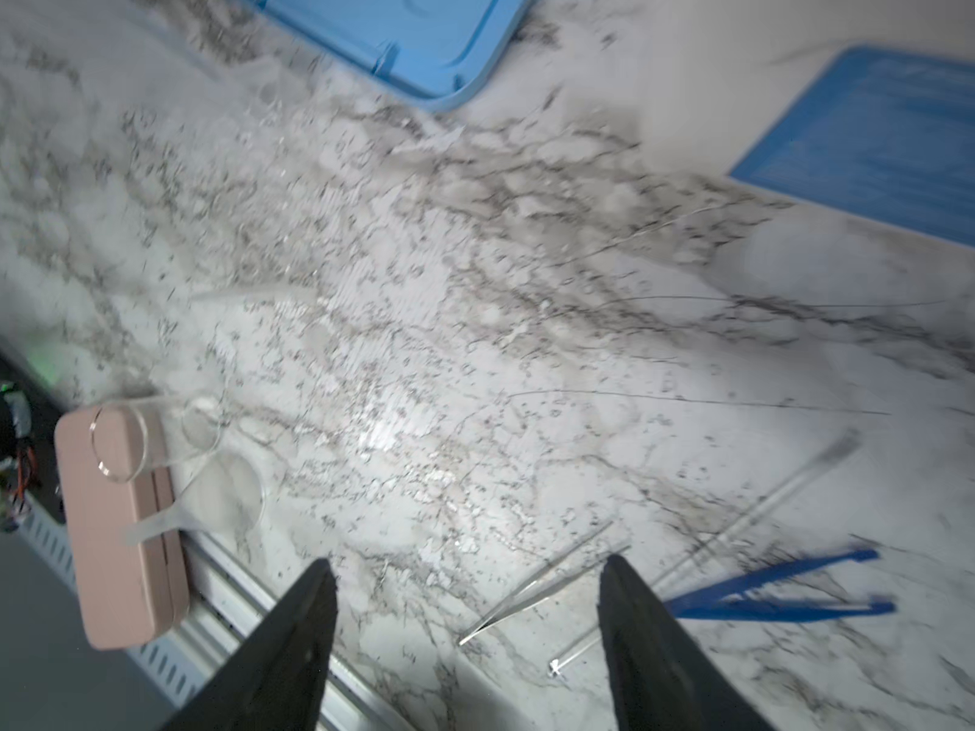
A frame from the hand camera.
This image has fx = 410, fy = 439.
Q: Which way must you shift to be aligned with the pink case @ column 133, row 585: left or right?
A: left
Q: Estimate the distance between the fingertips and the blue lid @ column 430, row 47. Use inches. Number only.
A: 10.6
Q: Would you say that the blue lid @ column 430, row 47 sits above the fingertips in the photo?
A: yes
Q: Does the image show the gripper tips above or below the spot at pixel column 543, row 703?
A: above
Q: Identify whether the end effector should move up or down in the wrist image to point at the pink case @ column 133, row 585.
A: down
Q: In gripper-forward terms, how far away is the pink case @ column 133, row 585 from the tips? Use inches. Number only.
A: 5.0
